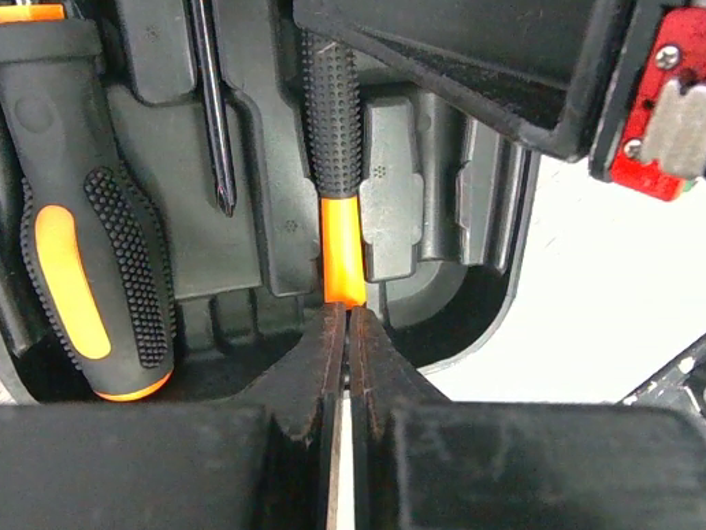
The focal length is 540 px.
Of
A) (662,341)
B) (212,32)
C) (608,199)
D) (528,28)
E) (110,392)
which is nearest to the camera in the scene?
(528,28)

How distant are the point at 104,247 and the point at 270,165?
43mm

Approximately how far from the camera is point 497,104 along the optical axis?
0.08 meters

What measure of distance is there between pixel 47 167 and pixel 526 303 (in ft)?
0.55

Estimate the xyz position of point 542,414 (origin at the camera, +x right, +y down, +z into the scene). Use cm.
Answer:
(1.2, 1.0, 3.5)

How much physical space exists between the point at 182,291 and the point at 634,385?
208 mm

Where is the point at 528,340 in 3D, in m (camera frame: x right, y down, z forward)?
(0.071, 0.030, 0.217)

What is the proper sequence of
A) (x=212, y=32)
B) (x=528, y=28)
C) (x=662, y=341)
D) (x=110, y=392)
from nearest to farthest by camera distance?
(x=528, y=28) < (x=212, y=32) < (x=110, y=392) < (x=662, y=341)

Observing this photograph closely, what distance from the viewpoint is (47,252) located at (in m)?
0.12

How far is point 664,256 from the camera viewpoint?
0.721 feet

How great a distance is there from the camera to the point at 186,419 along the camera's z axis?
0.113 ft

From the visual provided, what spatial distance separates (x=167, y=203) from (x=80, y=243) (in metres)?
0.03

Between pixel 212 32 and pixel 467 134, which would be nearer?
pixel 212 32

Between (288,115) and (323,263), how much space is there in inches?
1.64

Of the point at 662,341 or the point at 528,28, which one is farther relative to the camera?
the point at 662,341

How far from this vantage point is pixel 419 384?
3.58 inches

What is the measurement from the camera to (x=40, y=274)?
0.400ft

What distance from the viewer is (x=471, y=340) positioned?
16.4 centimetres

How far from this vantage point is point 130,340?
0.13 m

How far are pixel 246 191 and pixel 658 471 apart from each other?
12.1cm

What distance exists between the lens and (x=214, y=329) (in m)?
0.17

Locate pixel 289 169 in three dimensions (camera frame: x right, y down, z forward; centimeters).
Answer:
(-1.6, -2.4, 13.5)

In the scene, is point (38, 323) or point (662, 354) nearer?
point (38, 323)
